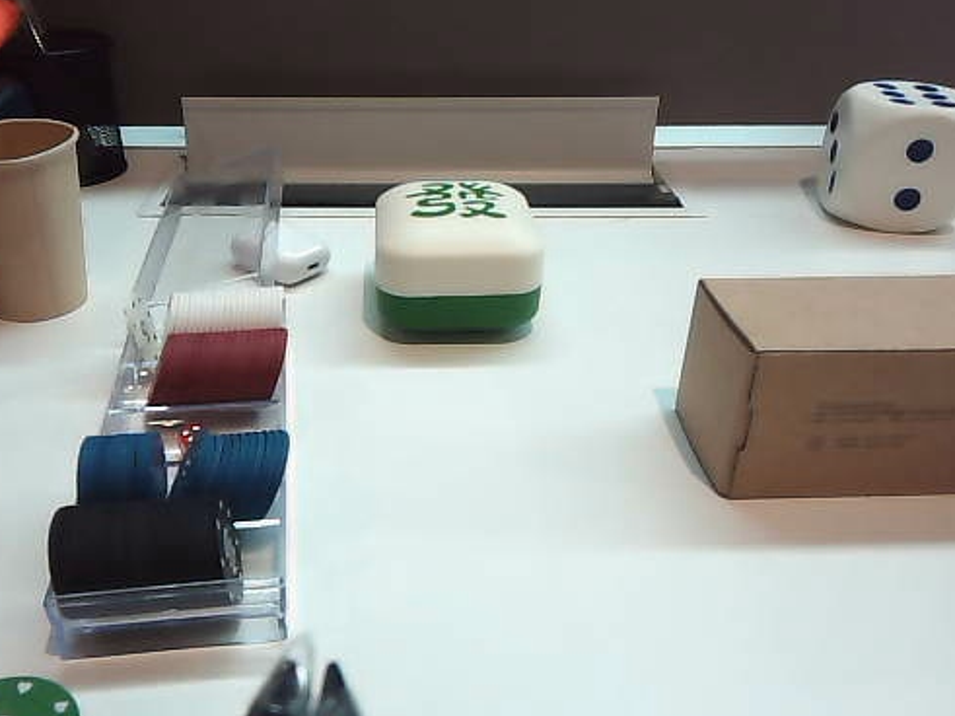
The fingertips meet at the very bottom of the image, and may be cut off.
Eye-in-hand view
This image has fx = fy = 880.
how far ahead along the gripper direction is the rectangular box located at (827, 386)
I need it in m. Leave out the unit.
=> 0.22
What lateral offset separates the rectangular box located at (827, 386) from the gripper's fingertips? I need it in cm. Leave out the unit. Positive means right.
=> +17
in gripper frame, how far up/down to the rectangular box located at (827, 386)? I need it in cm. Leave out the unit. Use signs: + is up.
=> -9
